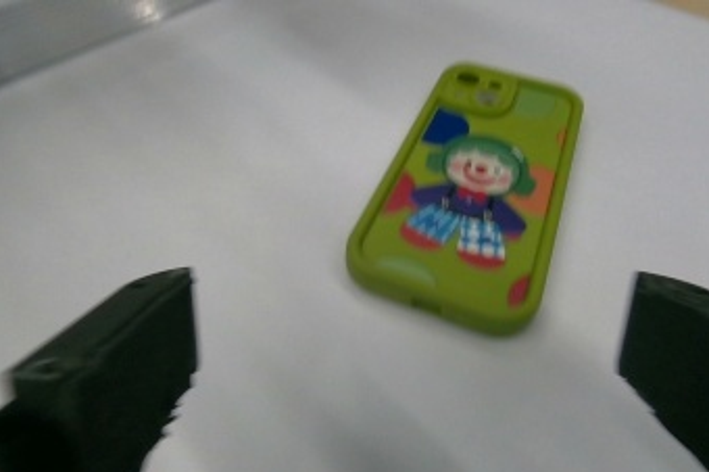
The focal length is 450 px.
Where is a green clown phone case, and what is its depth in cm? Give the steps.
Position in the image: (449, 245)
Opposite edges: (391, 165), (557, 220)
Apparent span = √((557 - 391)² + (220 - 165)²) = 175 px
True span ≈ 7.4 cm
Depth = focal length · true span / apparent span = 450 · 7.4 / 175 = 19.0 cm
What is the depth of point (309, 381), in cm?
15.9
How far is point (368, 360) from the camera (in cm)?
16.3
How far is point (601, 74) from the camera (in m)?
0.26
